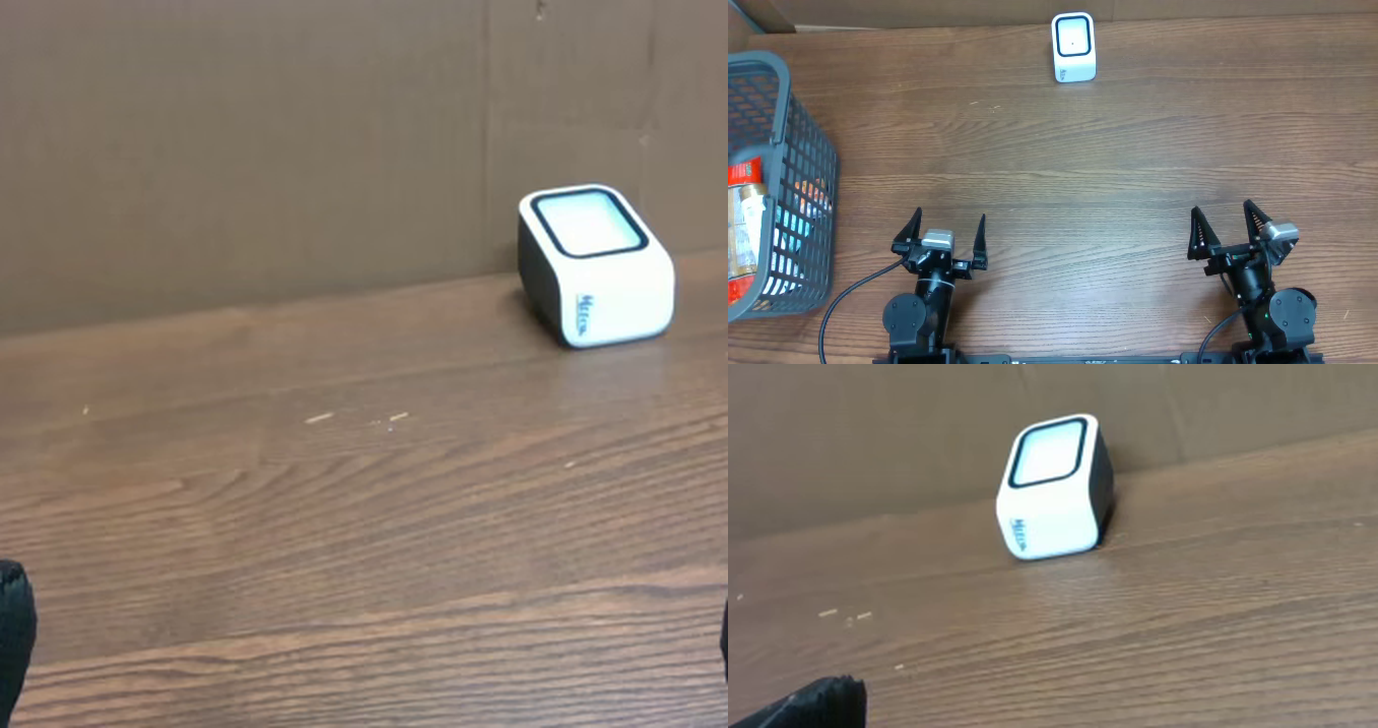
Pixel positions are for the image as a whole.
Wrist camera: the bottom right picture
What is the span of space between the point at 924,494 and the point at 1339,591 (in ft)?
1.899

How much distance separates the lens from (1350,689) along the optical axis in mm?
311

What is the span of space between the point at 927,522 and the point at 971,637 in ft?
0.956

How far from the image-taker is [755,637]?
649 mm

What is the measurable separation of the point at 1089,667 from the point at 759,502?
0.718 m

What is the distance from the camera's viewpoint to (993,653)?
18.56 inches

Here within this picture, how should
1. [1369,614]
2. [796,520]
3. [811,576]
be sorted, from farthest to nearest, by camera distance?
[796,520] → [811,576] → [1369,614]

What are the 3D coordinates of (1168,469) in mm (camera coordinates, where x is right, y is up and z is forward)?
(125, 82, 646)

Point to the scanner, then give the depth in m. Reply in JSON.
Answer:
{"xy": [1058, 487], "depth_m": 0.542}

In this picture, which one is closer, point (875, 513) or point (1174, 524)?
point (1174, 524)

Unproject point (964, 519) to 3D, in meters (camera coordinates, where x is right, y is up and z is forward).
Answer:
(-0.100, 0.033, 0.732)

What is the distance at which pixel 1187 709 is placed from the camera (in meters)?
0.347

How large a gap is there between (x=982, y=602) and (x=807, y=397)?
43.4cm

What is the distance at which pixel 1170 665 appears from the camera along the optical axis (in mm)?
385

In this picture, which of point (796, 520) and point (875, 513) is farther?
point (796, 520)

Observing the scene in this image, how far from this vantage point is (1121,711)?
1.204 ft

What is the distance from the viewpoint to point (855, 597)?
2.116 ft

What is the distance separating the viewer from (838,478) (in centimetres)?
87.1
